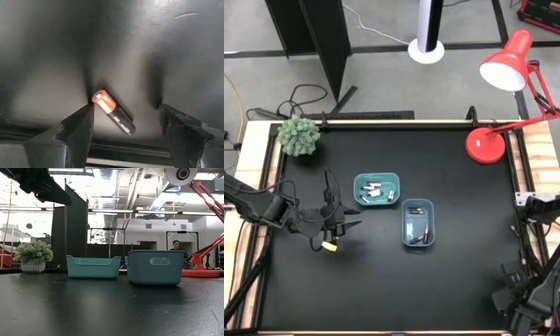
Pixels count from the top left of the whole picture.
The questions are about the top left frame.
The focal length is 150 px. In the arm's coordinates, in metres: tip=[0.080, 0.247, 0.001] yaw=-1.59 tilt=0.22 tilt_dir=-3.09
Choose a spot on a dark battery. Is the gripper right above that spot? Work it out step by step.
Dark battery: at (114, 114)
Spot straight below the gripper: (125, 110)
Error right in the picture: about -0.008 m
Error up in the picture: about 0.002 m
Picture right, in the arm's axes = (cos(yaw), sin(yaw)) = (cos(-1.59), sin(-1.59)) = (-0.019, -1.000)
Picture up, in the arm's axes = (-sin(yaw), cos(yaw)) = (1.000, -0.019)
Move = error right * picture right + error up * picture up = -0.008 * (-0.019, -1.000) + 0.002 * (1.000, -0.019) = (0.002, 0.008) m
Goal = tip + move = (0.080, 0.247) + (0.002, 0.008) = (0.082, 0.255) m
Length of the move = sqrt(0.002^2 + 0.008^2) = 0.008 m
Lined up (within 0.02 m)? 0.008 < 0.02, so yes
